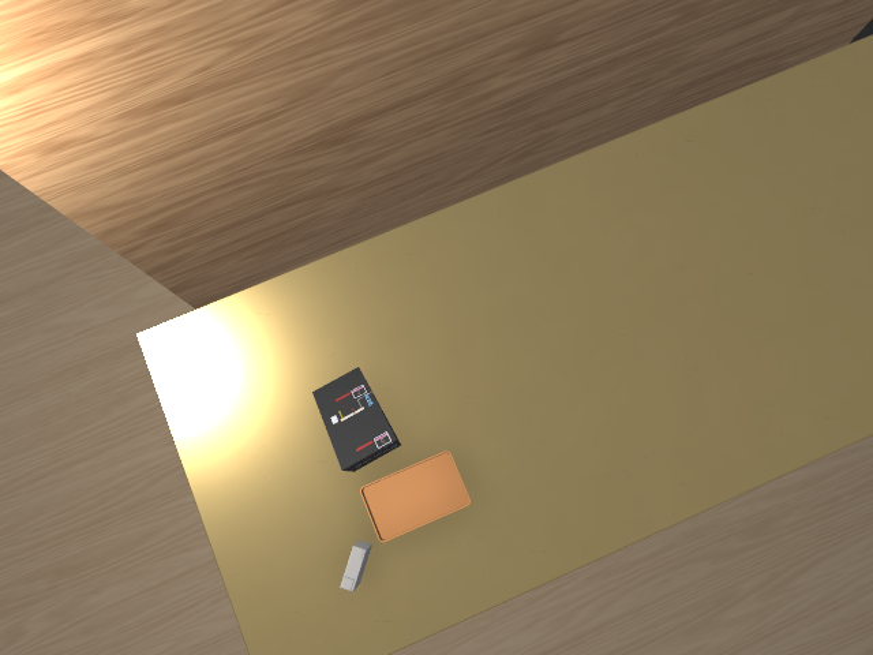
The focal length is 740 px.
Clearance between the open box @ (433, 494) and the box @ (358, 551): 1.3 cm
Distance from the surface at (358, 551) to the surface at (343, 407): 18.0 cm
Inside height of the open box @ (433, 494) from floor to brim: 2.8 cm
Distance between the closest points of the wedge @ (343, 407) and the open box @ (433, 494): 2.3 cm
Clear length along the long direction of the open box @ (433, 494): 12.3 cm
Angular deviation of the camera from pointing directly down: 12°
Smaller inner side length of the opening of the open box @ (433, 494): 7.2 cm
